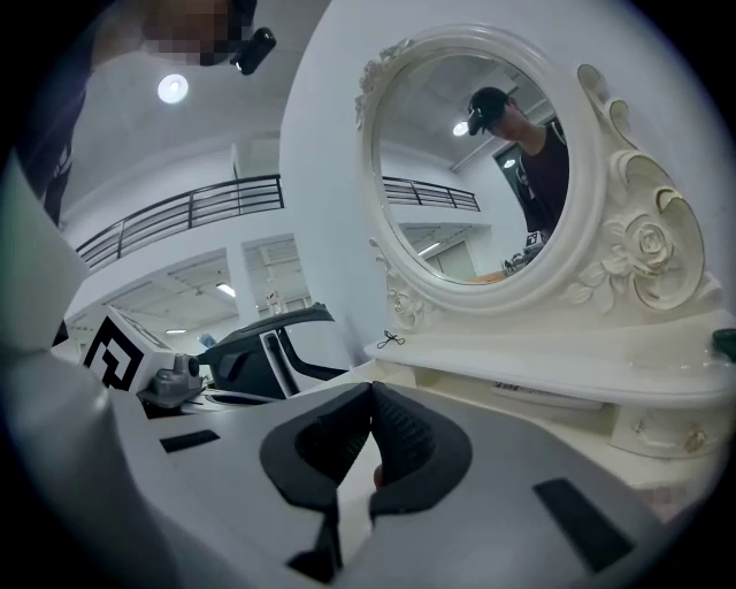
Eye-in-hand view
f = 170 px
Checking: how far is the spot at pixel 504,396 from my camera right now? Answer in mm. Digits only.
232
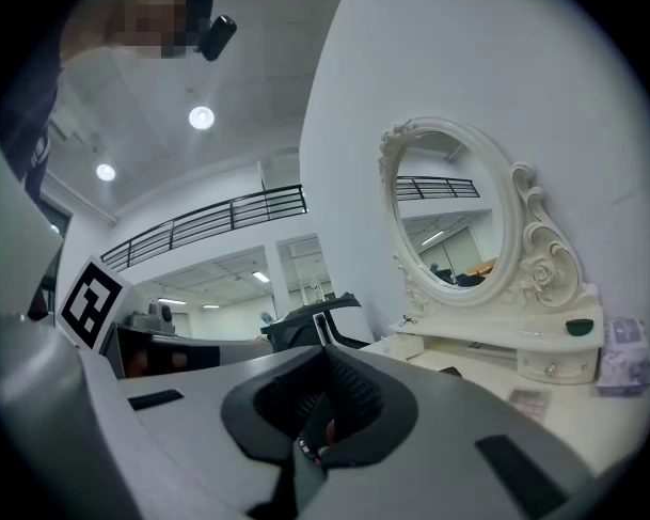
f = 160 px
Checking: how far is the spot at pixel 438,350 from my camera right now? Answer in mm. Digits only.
464
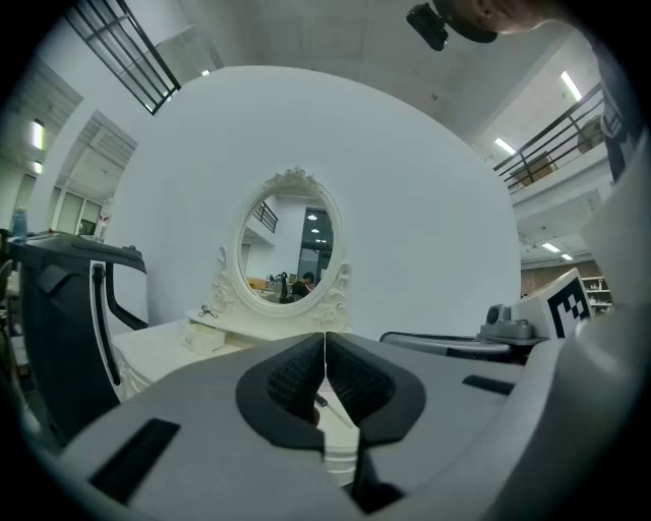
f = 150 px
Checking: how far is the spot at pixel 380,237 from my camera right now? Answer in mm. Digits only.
681
